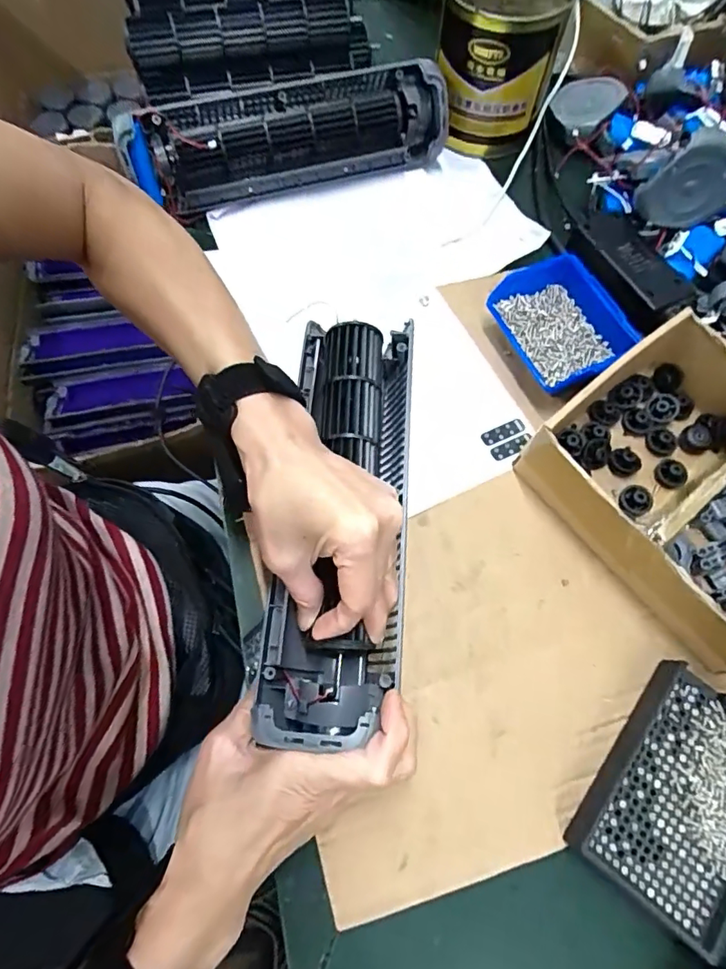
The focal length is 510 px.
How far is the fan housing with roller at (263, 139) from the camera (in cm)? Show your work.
Edges: (128, 170), (447, 106)
Actual size ≈ 31.1 cm
Size in the image = sqrt((447 - 128)^2 + (170 - 106)^2) = 325 px
Depth = focal length * actual size / size in the image = 510 * 31.1 / 325 = 48.8 cm
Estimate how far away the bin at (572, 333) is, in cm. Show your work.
Edges: (519, 268), (600, 373)
Actual size ≈ 11.1 cm
Size in the image = sqrt((600 - 519)^2 + (373 - 268)^2) = 133 px
Depth = focal length * actual size / size in the image = 510 * 11.1 / 133 = 42.6 cm
